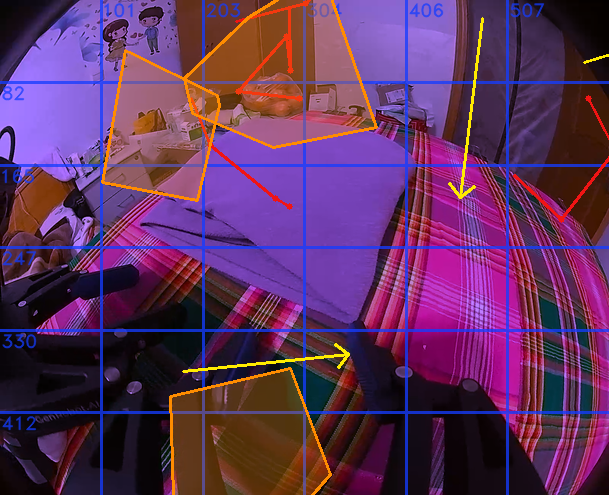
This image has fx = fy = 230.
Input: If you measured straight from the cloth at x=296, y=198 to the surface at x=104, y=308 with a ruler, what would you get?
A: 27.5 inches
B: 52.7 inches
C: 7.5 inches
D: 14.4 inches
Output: C
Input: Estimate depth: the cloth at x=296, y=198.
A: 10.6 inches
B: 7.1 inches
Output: B
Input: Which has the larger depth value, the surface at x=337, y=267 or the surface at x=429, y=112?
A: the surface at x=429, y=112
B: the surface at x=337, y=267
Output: A
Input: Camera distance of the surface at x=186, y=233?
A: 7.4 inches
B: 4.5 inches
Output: A
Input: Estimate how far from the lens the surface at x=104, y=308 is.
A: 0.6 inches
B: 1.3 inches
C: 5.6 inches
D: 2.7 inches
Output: C
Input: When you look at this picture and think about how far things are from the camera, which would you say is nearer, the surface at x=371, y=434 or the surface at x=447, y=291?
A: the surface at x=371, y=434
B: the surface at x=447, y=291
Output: A
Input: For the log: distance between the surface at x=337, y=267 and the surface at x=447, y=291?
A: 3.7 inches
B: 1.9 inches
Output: A
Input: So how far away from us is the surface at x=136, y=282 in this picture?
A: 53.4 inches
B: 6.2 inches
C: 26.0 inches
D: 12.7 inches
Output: B
